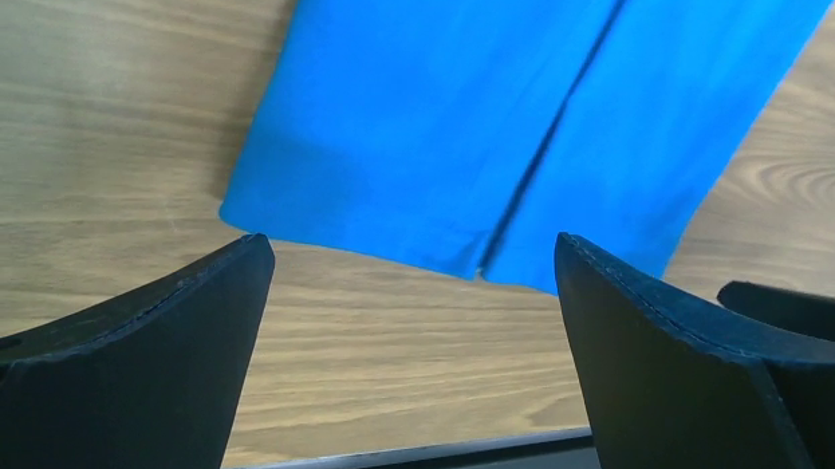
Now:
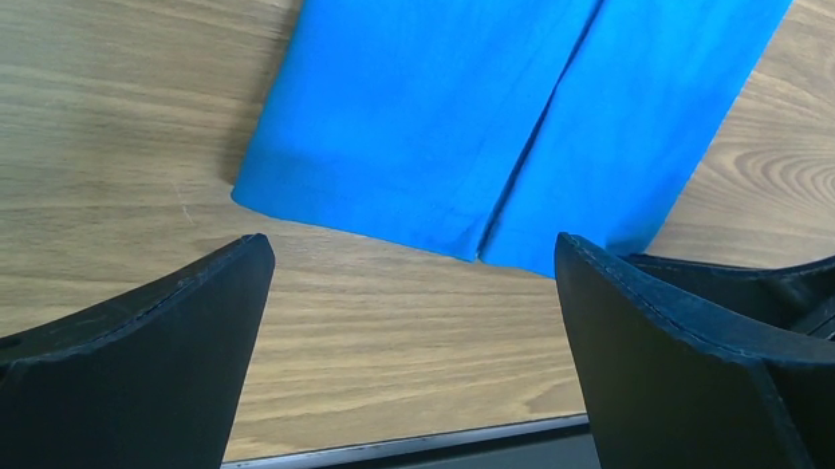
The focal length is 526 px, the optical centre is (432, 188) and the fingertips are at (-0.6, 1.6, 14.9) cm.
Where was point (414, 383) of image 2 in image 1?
[412, 396]
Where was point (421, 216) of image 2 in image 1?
[418, 233]
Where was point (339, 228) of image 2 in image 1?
[332, 246]
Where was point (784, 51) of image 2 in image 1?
[818, 60]
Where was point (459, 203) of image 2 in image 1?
[459, 219]
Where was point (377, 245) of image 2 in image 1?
[373, 260]
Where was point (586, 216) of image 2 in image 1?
[595, 232]
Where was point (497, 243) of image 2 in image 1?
[501, 261]
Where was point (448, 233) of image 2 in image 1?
[447, 251]
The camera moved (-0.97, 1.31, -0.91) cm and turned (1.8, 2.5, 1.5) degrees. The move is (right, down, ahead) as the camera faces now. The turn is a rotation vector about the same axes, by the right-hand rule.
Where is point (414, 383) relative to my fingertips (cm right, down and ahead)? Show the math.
In image 1: (412, 396)
Lens distortion: small
Corrected for the turn = (412, 396) rotated by (-1.8, -2.5, -1.5) degrees = (394, 417)
Parallax in y = 417 - 383 = 34 px
Pixels from centre = 417 - 188 = 229 px
Depth = (focal length * move down - pixels from centre * move ahead) / parallax = (526 * 1.31 - 229 * (-0.91)) / 34 = (689.06 - (-208.39)) / 34 = 897.45 / 34 = 26.4 cm
Right of the camera = (x - centre x) * depth / focal length = (414 - 432) * 26.4 / 526 = -0.9 cm
Down from the camera = (y - centre y) * depth / focal length = (383 - 188) * 26.4 / 526 = 9.8 cm
From the fingertips = (right, down, depth) - fingertips = (-0.9, 9.8, 26.4) - (-0.6, 1.6, 14.9) = (-0.3, 8.2, 11.5) cm
Between the fingers? no
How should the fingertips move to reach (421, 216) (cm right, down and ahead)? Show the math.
In image 1: (418, 233)
Lens distortion: small
Corrected for the turn = (418, 233) rotated by (-1.8, -2.5, -1.5) degrees = (396, 250)
Parallax in y = 250 - 216 = 34 px
Pixels from centre = 250 - 188 = 62 px
Depth = (focal length * move down - pixels from centre * move ahead) / parallax = (526 * 1.31 - 62 * (-0.91)) / 34 = (689.06 - (-56.42)) / 34 = 745.48 / 34 = 21.9 cm
Right of the camera = (x - centre x) * depth / focal length = (421 - 432) * 21.9 / 526 = -0.5 cm
Down from the camera = (y - centre y) * depth / focal length = (216 - 188) * 21.9 / 526 = 1.2 cm
From the fingertips = (right, down, depth) - fingertips = (-0.5, 1.2, 21.9) - (-0.6, 1.6, 14.9) = (0.1, -0.4, 7.0) cm
Between the fingers? no
